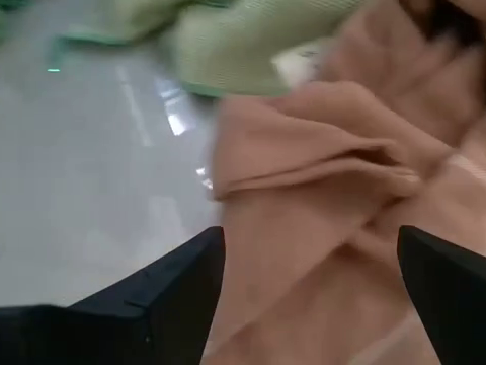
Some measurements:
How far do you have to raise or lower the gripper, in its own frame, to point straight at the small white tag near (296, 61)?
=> Up 5.5 cm.
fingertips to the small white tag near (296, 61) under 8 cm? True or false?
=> False.
